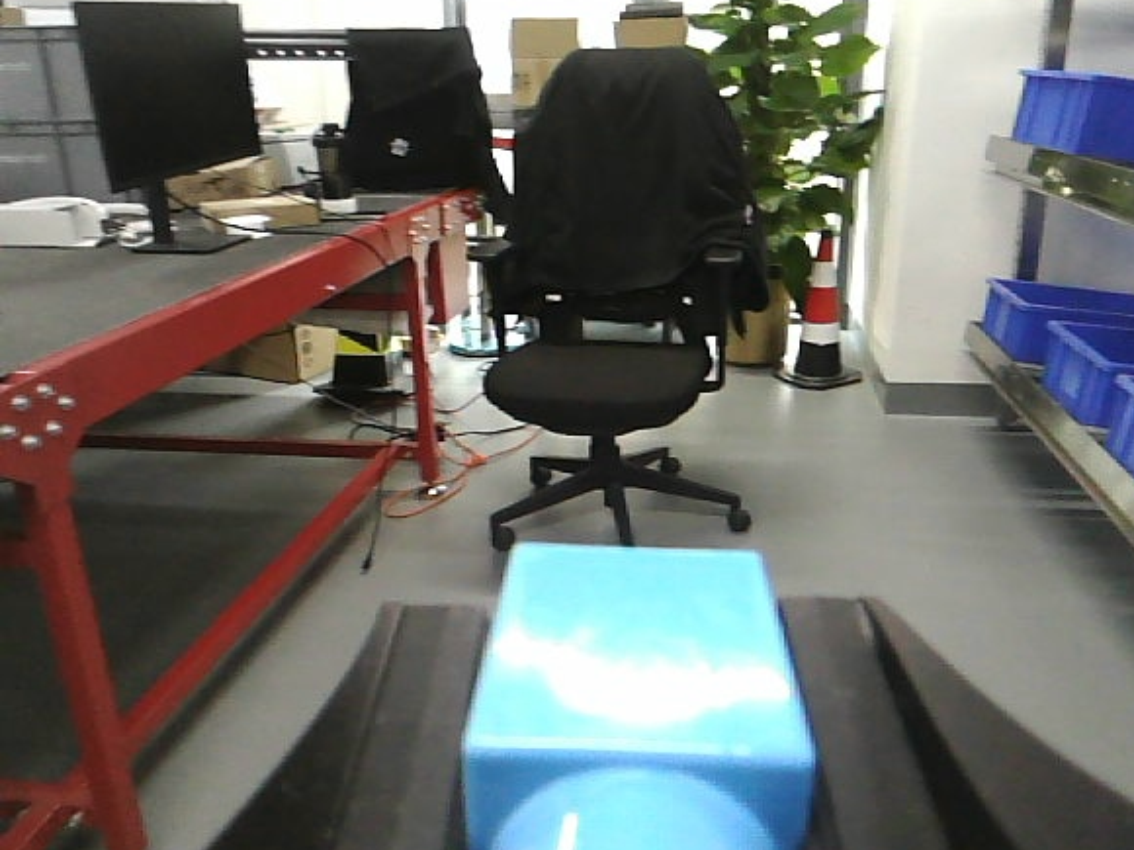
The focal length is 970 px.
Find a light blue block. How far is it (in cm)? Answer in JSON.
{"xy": [642, 706], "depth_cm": 8.2}
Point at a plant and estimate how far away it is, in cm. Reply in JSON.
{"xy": [785, 69], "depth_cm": 302.4}
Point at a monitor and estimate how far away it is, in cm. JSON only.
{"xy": [165, 90], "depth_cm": 177.4}
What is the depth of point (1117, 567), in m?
2.079
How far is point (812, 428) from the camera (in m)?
2.843
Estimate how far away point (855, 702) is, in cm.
8.9
